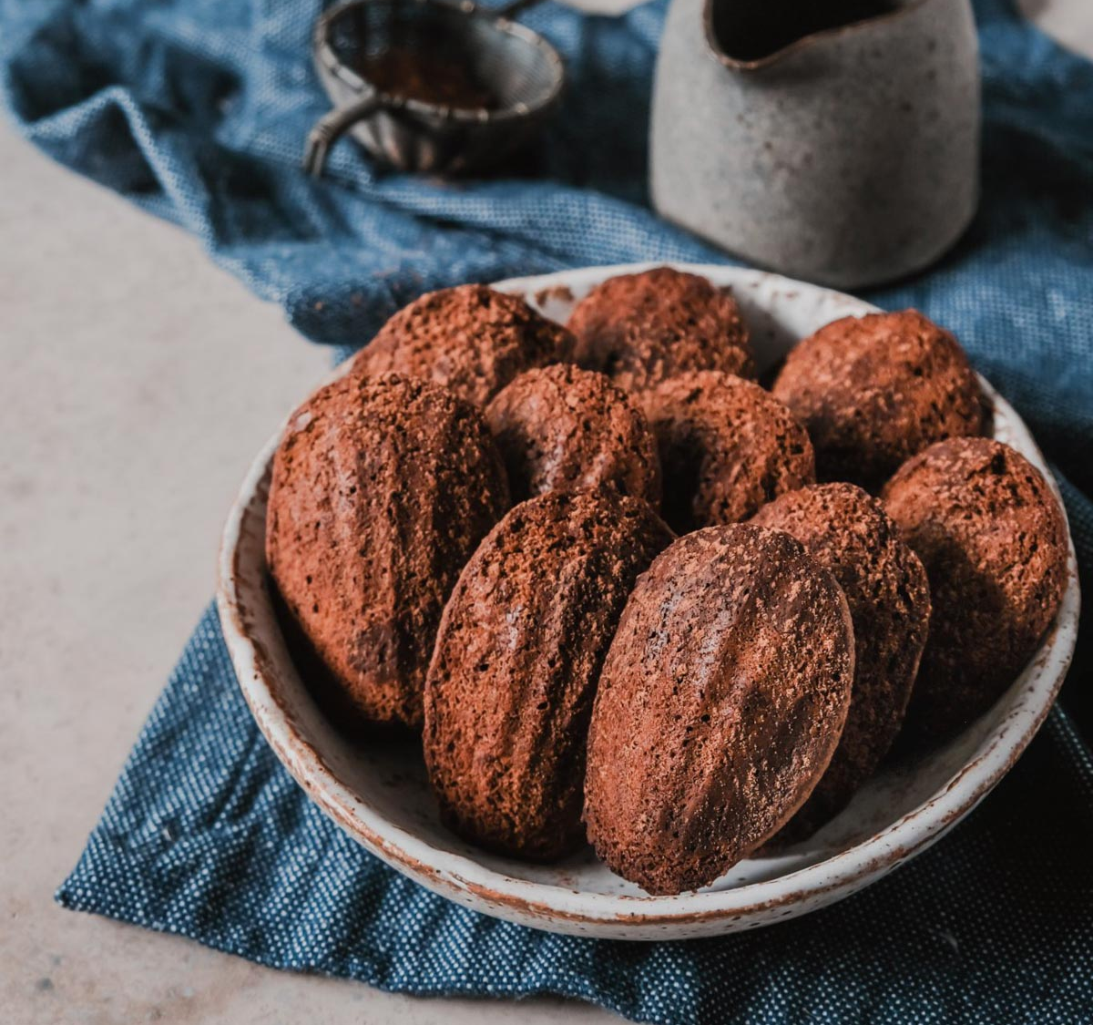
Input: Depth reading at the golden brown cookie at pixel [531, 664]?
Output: ~41.2 centimetres.
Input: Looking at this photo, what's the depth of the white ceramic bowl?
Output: ~42.8 centimetres.
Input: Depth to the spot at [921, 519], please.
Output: ~44.5 centimetres.
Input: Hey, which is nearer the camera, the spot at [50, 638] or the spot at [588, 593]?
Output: The spot at [588, 593].
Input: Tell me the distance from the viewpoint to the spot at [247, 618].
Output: ~44.5 centimetres.
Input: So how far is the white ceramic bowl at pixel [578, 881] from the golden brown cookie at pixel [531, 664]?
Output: ~5.0 centimetres.
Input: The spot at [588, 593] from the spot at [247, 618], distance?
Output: ~8.0 centimetres.
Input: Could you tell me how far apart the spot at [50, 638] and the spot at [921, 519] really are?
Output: ~23.4 centimetres.
